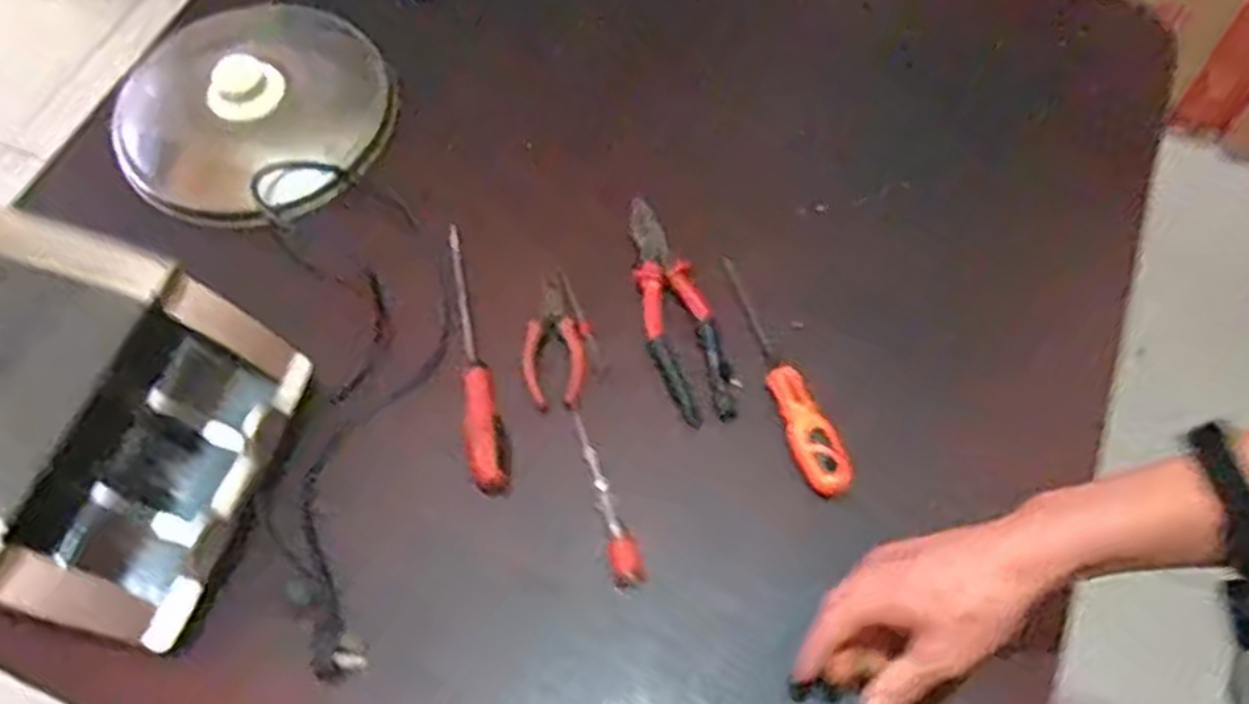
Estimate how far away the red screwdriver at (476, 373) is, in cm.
78.3
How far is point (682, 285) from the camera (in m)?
0.78
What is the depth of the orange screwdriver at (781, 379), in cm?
76.1
